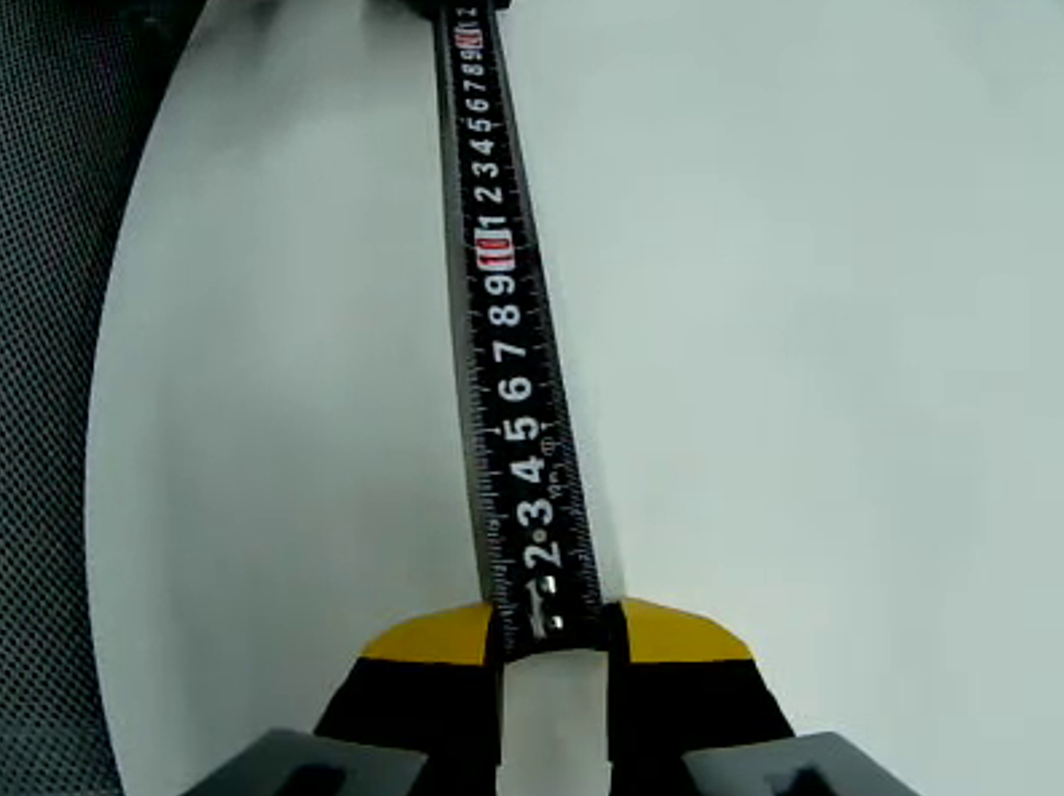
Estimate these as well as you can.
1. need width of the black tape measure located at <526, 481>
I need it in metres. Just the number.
0.023
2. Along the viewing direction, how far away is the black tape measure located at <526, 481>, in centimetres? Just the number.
12.0
